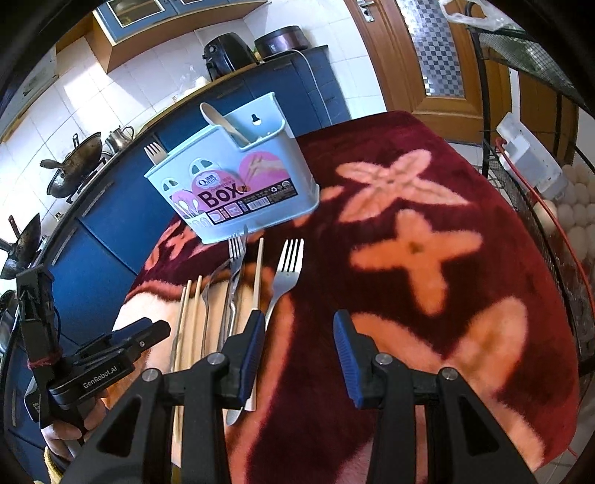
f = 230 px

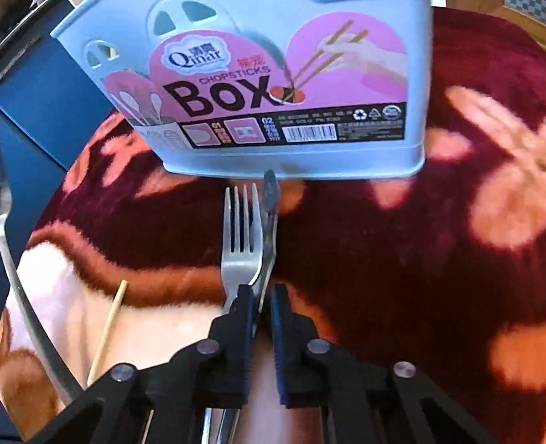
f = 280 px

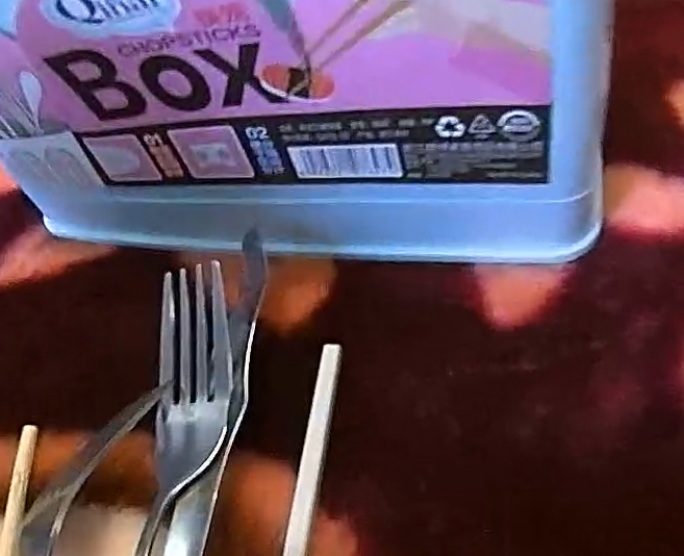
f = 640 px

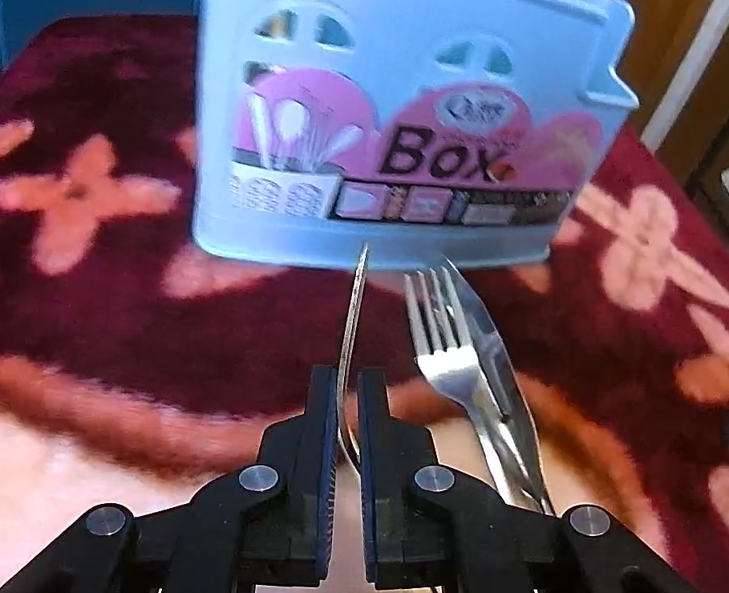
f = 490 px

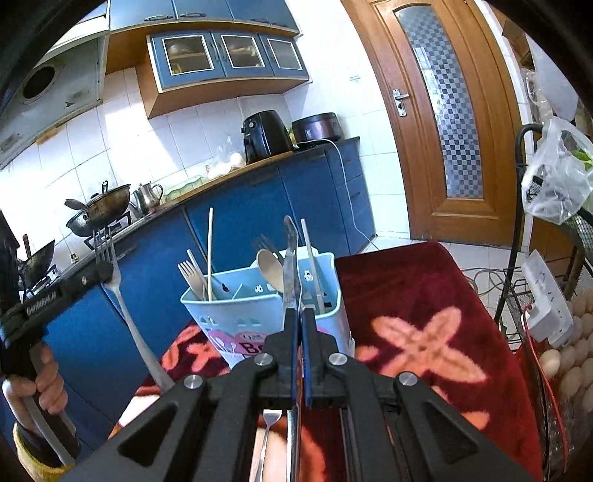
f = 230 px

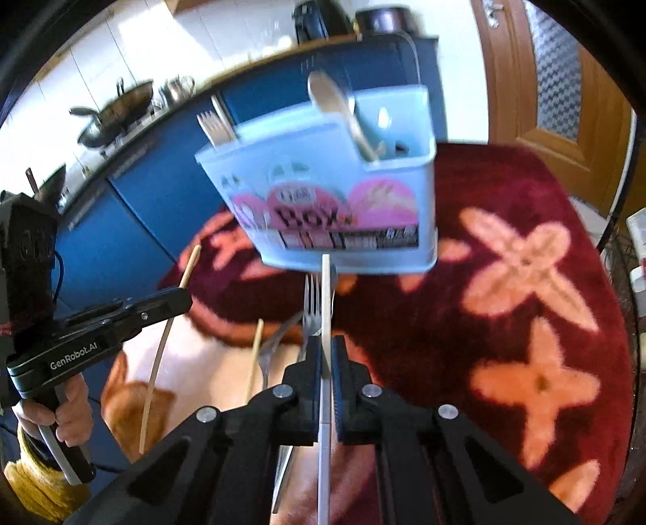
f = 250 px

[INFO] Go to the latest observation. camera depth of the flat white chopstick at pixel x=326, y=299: 0.134 meters
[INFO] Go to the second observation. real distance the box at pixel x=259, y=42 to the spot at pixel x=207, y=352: 0.110 meters
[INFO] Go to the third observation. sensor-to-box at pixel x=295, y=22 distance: 0.121 meters
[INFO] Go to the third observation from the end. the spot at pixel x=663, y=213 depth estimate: 0.338 meters
